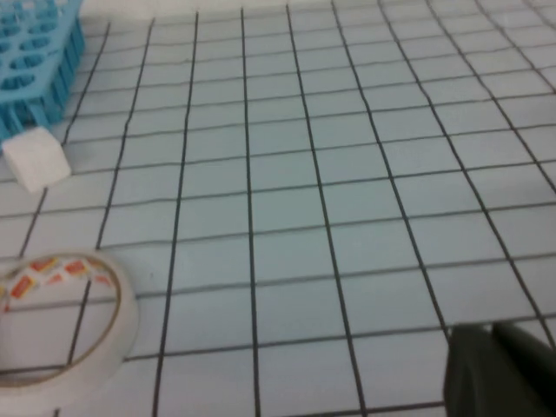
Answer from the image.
Which is closer: the surface at 516,135, the surface at 495,350?
the surface at 495,350

Which is closer: the surface at 335,218, the surface at 300,122?
the surface at 335,218

Which is closer: the surface at 510,293, the surface at 47,190?
the surface at 510,293

Checking: how far is the surface at 47,190 from the surface at 300,122? I need it in m.
approx. 0.176 meters

